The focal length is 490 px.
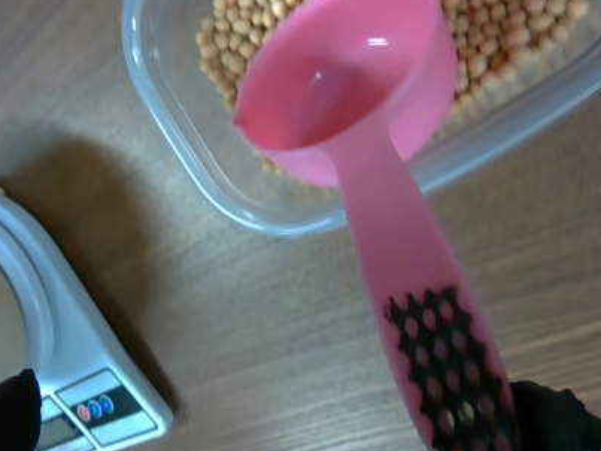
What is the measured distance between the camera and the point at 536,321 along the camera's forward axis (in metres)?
0.23

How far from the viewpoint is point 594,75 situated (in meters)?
0.13

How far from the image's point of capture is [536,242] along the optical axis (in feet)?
0.71

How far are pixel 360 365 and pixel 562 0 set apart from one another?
192 millimetres

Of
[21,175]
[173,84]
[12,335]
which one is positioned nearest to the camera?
[173,84]

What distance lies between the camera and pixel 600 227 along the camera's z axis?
0.21 meters

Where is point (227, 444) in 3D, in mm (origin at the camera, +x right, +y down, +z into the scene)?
(-49, 147, 322)

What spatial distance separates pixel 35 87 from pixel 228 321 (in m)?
0.18

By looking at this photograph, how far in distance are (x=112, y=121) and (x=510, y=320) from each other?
0.24 m

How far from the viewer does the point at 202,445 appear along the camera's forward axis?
33.1 cm

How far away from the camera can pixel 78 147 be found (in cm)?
28.8

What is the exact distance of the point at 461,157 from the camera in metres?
0.15

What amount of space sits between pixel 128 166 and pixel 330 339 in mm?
153

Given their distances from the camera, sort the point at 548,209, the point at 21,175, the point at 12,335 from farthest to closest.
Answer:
the point at 21,175
the point at 12,335
the point at 548,209

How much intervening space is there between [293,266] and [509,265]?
106mm

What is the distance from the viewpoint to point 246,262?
0.892ft

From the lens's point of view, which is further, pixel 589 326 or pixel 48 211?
pixel 48 211

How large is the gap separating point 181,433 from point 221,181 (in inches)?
9.09

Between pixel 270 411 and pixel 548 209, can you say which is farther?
pixel 270 411

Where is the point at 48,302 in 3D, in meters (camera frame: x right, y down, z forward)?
(-0.163, 0.050, 0.302)

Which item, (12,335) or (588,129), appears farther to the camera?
(12,335)

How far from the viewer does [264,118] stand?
0.584 ft

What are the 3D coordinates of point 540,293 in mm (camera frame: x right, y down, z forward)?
(108, 31, 223)
